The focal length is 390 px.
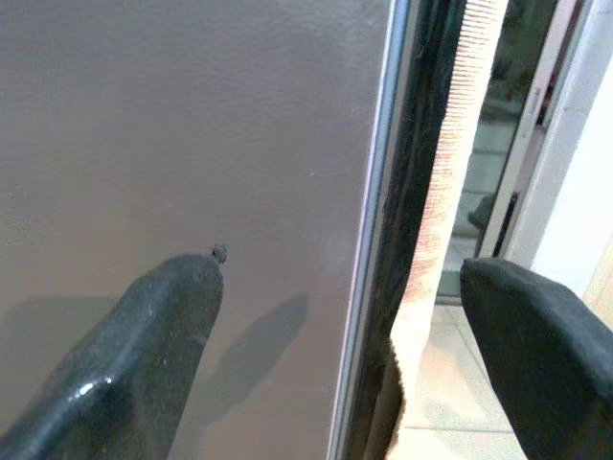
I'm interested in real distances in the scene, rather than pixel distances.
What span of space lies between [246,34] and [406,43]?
4.9 centimetres

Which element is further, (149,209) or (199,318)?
(149,209)

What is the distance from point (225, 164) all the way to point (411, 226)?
7.2 cm

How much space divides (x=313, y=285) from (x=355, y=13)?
98mm

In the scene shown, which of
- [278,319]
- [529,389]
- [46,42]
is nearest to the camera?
[529,389]

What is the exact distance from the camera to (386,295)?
163 mm

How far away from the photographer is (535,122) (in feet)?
4.017

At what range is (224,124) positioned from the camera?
0.127m

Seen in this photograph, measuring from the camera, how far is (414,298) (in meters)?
0.170

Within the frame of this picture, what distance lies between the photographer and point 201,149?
13.0cm

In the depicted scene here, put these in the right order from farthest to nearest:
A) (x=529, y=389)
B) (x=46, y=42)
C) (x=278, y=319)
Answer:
(x=278, y=319)
(x=46, y=42)
(x=529, y=389)

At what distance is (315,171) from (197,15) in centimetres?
5.9

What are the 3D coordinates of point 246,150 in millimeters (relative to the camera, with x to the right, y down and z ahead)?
(-21, -26, 132)

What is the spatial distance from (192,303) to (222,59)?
0.256 feet

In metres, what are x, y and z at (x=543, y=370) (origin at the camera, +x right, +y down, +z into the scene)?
(0.041, 0.025, 0.069)

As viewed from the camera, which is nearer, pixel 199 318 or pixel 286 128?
pixel 199 318

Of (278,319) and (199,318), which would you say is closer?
(199,318)

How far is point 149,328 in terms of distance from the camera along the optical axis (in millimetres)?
64

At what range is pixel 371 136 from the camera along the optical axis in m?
0.133

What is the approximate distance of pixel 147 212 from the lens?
0.139 meters

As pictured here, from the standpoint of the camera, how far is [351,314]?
16.8 cm

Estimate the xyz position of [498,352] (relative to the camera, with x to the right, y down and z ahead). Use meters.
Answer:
(0.040, 0.026, 0.083)
